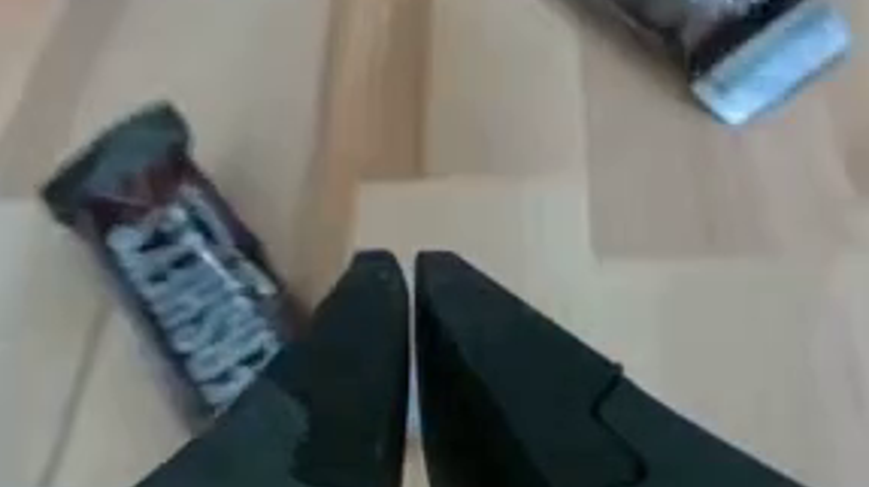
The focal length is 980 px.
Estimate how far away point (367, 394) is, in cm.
7.1
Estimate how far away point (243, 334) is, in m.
0.164
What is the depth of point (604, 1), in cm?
20.5
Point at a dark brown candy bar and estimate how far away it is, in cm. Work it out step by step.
Location: (134, 192)
Edge pixels: (123, 298), (239, 222)
Span in pixels = sqrt((239 - 123)^2 + (298 - 222)^2) = 139 px
Actual span: about 2.5 cm
Distance = focal length * actual span / span in pixels = 980 * 2.5 / 139 = 17.6 cm
